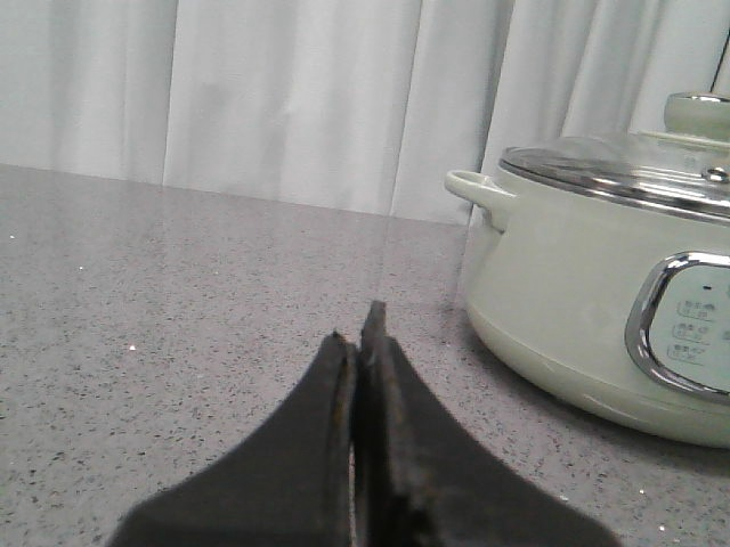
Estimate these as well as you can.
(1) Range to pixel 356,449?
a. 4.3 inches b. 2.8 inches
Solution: a
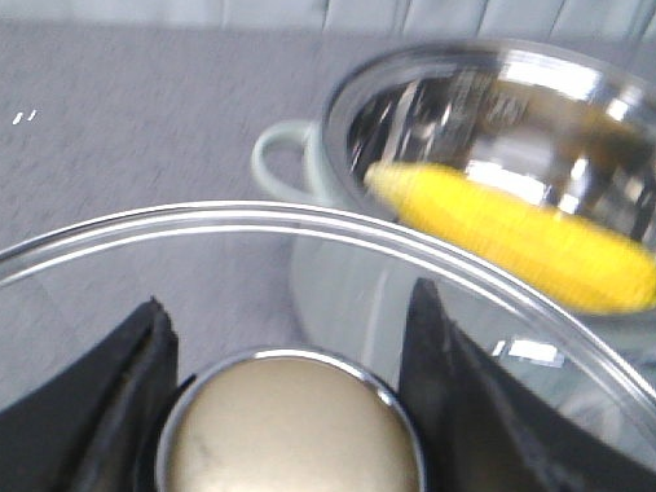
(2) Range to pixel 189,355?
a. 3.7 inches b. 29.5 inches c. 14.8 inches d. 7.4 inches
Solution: c
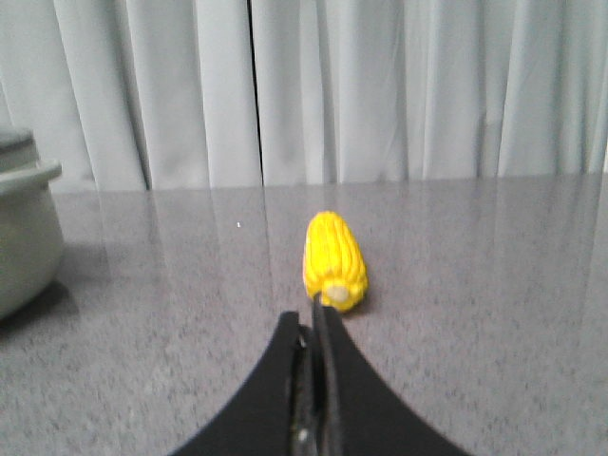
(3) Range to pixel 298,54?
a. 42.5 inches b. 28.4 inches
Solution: b
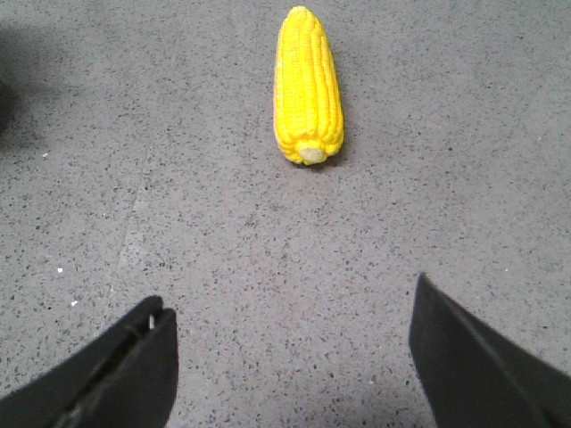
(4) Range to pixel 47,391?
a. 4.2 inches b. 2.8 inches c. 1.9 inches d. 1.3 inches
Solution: b
